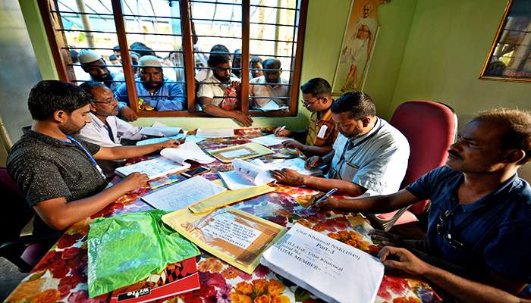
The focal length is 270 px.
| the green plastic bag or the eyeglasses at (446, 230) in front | the green plastic bag |
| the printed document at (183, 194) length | 12.4 inches |
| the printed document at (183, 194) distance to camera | 41.9 inches |
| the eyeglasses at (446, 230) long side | 5.2 inches |
